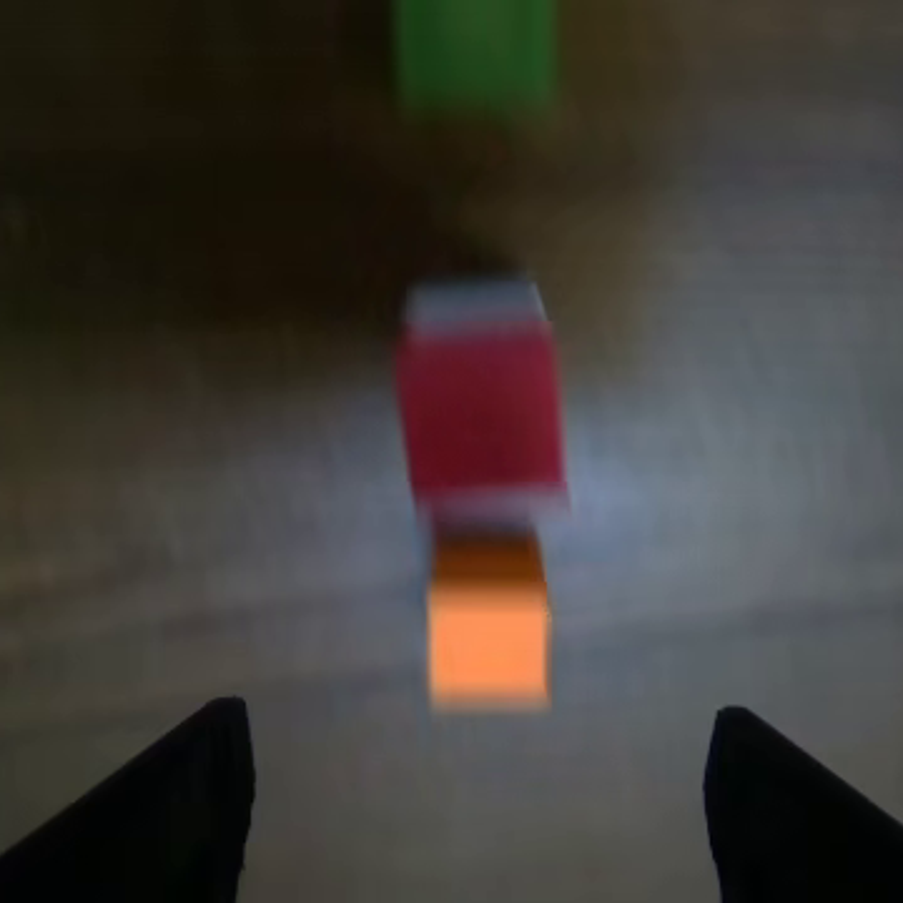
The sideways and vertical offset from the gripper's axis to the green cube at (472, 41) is 0.4cm to the left and 7.6cm up.
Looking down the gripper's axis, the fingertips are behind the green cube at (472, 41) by 7.1cm.
